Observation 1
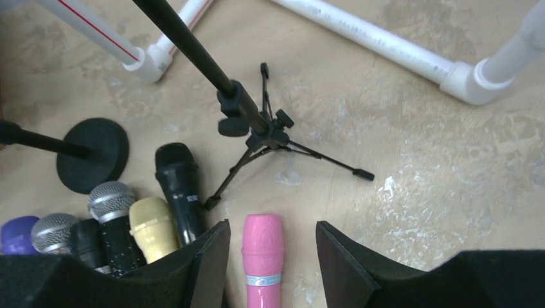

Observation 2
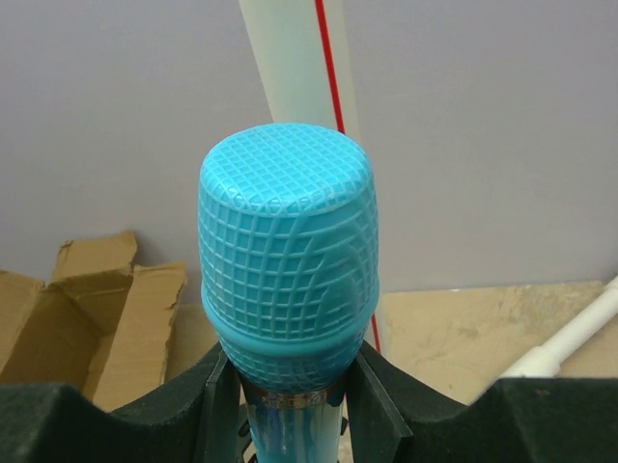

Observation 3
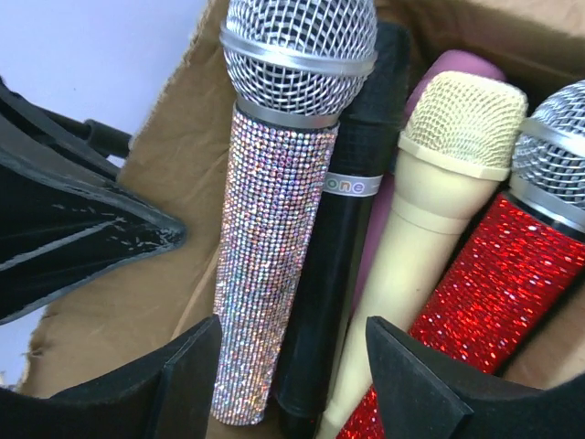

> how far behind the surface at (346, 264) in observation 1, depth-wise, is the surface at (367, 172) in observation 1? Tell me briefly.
Just about 0.219 m.
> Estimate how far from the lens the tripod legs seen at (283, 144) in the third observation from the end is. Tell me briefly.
Approximately 0.291 m.
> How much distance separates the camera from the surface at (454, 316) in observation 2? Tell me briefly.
Close to 0.540 m.
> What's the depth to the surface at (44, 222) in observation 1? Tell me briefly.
Roughly 0.337 m.
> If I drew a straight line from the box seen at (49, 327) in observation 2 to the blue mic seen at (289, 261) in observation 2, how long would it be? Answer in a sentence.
My estimate is 0.575 m.
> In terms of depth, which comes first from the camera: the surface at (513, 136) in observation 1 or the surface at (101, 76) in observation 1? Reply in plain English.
The surface at (513, 136) in observation 1, by the look of it.
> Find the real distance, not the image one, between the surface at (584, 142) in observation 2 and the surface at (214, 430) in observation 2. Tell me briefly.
Roughly 0.463 m in a straight line.
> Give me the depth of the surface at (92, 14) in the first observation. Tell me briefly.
Maybe 0.285 m.
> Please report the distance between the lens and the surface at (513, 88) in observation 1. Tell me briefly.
About 0.295 m.
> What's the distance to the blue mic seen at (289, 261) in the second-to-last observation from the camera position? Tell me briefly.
Approximately 0.077 m.
